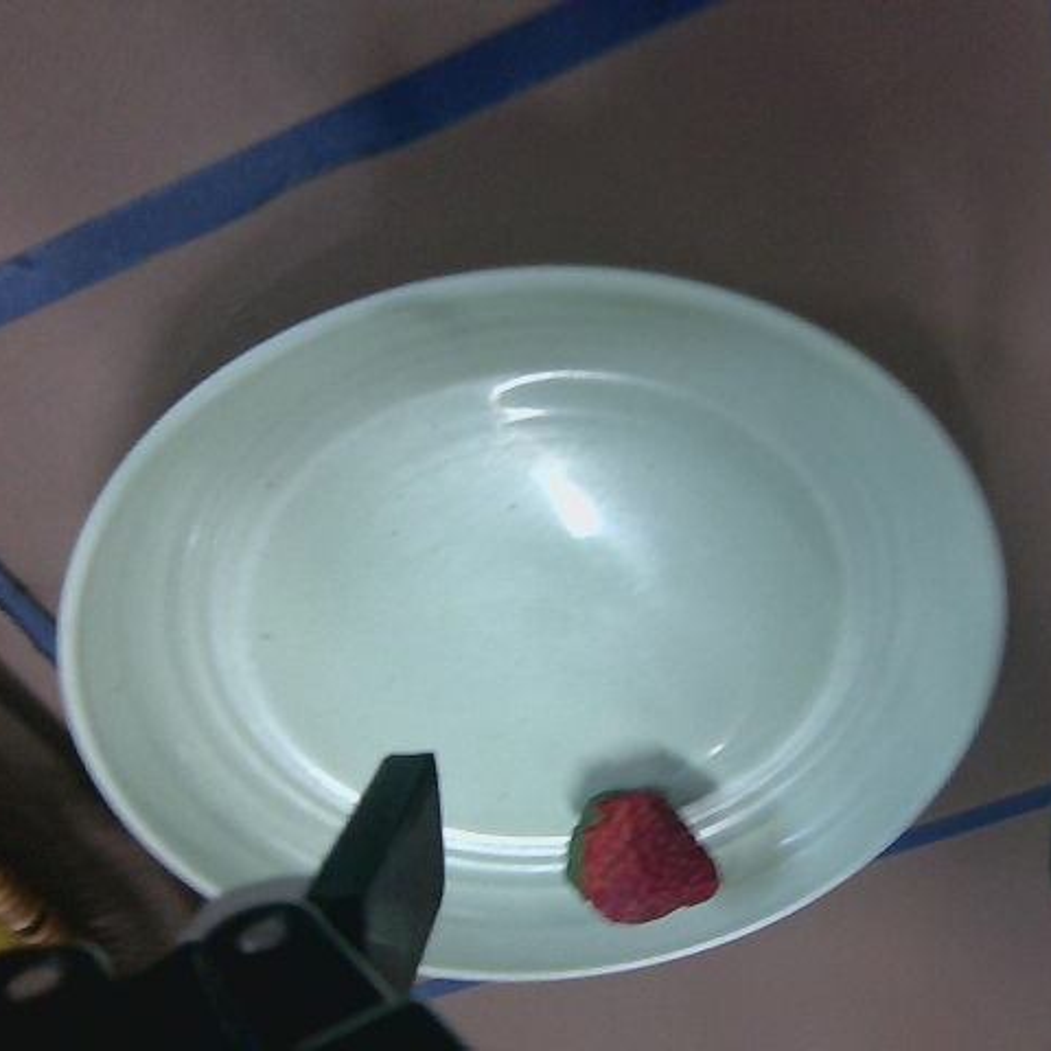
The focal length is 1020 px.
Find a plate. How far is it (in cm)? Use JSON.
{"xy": [570, 530], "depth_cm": 22.3}
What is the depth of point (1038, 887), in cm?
33.2
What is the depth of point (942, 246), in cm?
20.0
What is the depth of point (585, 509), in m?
0.22
